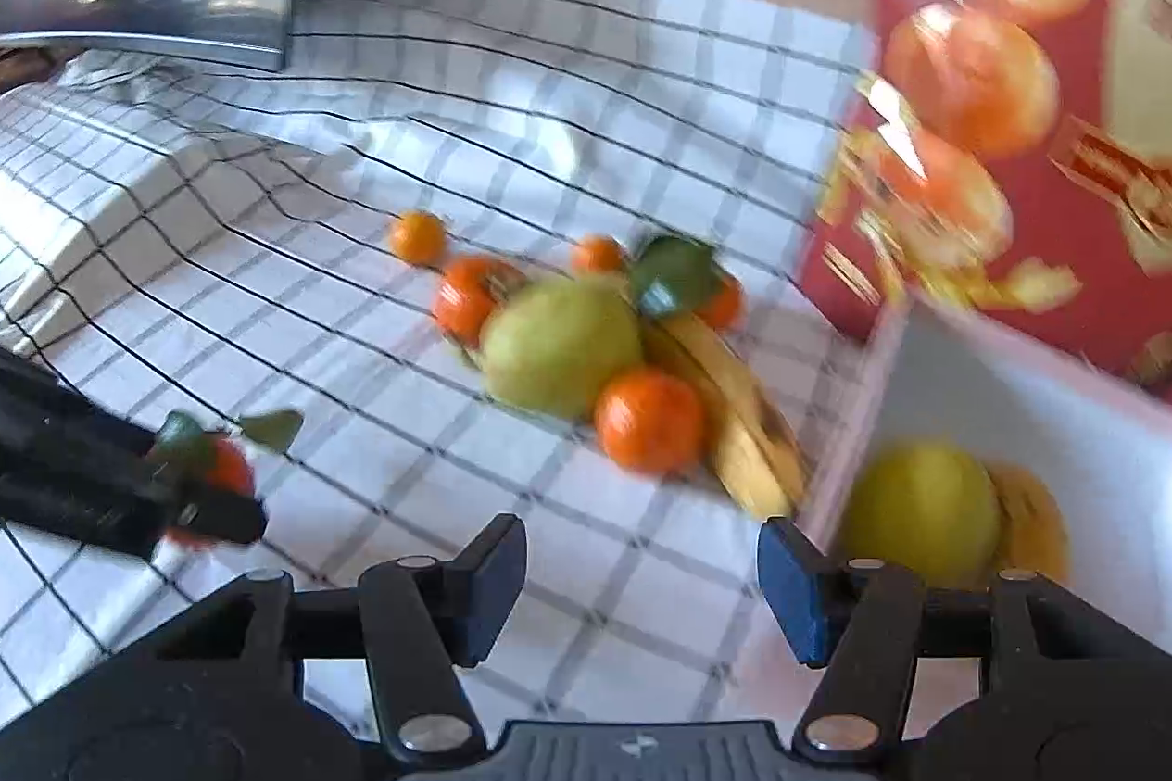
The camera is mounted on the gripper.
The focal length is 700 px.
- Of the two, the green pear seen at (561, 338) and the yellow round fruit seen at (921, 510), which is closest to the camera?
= yellow round fruit
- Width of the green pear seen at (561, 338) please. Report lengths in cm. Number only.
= 6.8
